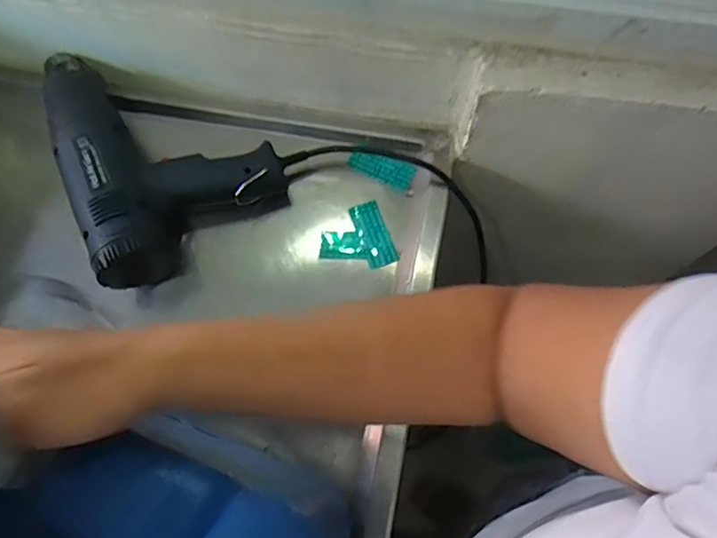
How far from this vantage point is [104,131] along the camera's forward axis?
0.497m

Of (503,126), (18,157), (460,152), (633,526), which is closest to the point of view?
(633,526)

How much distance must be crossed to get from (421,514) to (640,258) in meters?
0.812

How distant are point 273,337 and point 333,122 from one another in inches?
12.71

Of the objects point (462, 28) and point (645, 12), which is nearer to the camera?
point (645, 12)

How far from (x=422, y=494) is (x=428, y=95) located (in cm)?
97.9

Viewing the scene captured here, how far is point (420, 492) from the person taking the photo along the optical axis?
47.81 inches

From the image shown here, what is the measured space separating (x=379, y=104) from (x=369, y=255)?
0.150 metres

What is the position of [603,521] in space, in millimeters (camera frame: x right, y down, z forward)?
(100, 103, 219)

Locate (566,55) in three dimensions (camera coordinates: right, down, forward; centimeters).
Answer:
(16.4, -16.8, 42.4)

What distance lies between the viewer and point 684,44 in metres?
0.398

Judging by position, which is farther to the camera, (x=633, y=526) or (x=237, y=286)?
(x=237, y=286)

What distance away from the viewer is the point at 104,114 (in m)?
0.514

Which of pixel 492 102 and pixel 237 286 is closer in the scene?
pixel 492 102

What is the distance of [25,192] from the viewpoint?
70.8cm

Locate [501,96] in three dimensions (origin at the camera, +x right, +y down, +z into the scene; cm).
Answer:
(11.4, -13.6, 42.8)

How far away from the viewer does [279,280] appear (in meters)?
0.513

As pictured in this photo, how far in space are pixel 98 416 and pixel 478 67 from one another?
14.58 inches

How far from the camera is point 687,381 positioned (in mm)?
198

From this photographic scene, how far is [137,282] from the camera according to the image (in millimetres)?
499

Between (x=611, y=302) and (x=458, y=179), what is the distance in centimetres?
29.6

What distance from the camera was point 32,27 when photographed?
0.527 metres

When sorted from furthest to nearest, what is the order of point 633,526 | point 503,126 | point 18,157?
point 18,157
point 503,126
point 633,526
